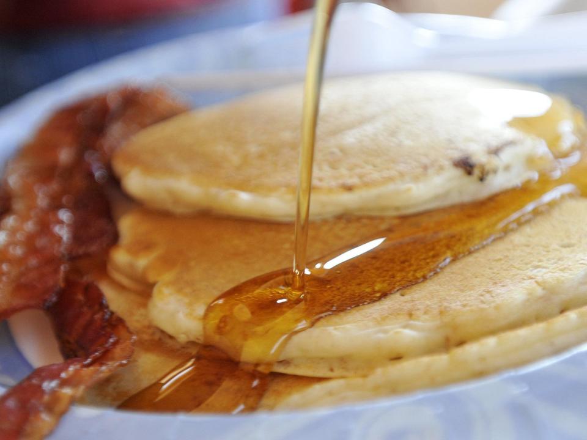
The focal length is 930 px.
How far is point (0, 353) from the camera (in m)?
0.20
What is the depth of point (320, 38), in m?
0.19
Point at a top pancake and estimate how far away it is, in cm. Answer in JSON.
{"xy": [351, 146], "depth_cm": 22.1}
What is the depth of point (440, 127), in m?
0.22
